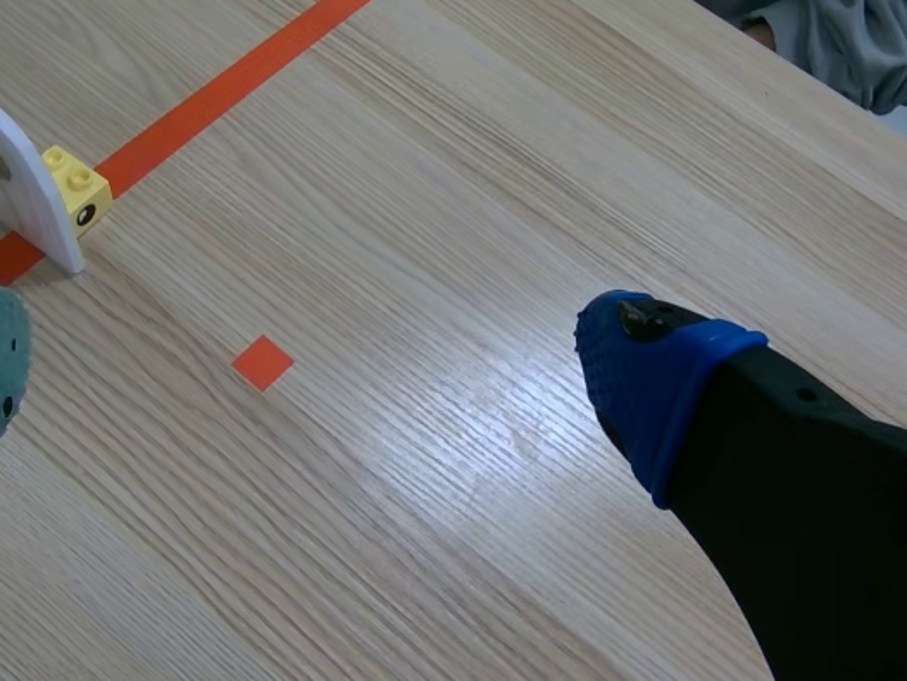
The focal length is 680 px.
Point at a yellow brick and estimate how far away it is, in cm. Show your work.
Pixel: (85, 188)
Opposite edges: (68, 153), (96, 220)
Size in the image = √((96 - 68)² + (220 - 153)²) = 73 px
Real size ≈ 3.2 cm
Distance = focal length × real size / size in the image = 680 × 3.2 / 73 = 29.8 cm
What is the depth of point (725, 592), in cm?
30.0
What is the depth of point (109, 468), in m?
0.277
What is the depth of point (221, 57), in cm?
37.9
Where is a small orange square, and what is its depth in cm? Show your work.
Pixel: (261, 364)
Opposite edges: (246, 378), (278, 347)
Size in the image = √((278 - 246)² + (378 - 347)²) = 45 px
Real size ≈ 2.0 cm
Distance = focal length × real size / size in the image = 680 × 2.0 / 45 = 30.2 cm
